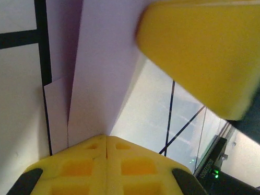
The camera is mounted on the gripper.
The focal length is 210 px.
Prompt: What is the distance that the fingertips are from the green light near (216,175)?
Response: The gap is 28.7 cm.

